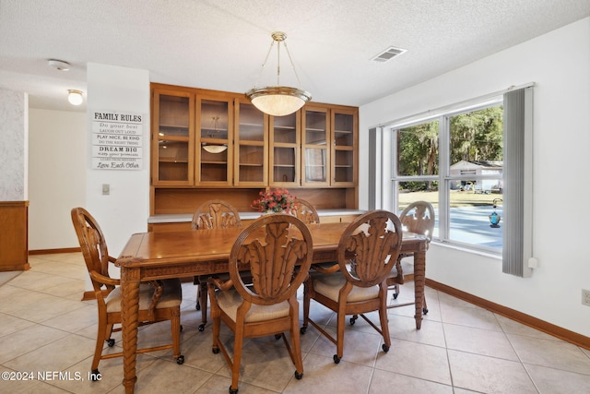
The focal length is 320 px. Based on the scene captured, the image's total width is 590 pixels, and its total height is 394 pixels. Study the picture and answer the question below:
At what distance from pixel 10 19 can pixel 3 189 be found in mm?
2979

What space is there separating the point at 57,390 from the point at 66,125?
4.95 m

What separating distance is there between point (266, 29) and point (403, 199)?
115 inches

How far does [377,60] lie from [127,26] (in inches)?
87.0

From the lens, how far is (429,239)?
8.50 feet

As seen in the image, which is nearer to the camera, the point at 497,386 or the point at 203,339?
the point at 497,386

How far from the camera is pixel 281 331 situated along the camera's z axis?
72.4 inches

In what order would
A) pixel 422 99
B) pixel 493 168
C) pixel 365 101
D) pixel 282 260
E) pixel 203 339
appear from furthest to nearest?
pixel 365 101
pixel 422 99
pixel 493 168
pixel 203 339
pixel 282 260

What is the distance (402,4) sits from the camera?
7.04 feet

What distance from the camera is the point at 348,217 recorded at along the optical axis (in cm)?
456

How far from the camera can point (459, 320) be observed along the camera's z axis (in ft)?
8.93

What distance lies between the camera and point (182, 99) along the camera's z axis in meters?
3.96

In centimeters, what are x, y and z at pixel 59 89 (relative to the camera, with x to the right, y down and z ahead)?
(-312, -141, 418)

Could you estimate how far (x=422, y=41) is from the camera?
2691 mm

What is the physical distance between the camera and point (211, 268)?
6.13ft

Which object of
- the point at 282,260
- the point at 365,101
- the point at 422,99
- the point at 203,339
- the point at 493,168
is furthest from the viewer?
the point at 365,101

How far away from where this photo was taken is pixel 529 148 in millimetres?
2639

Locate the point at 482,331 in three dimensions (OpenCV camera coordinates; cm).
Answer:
(150, 108, 252)

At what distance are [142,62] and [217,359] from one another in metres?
2.85

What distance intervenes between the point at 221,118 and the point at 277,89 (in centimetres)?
194

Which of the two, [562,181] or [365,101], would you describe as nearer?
[562,181]

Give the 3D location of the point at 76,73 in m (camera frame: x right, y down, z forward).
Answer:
(-2.43, -1.38, 3.52)

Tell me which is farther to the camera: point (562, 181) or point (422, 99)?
point (422, 99)
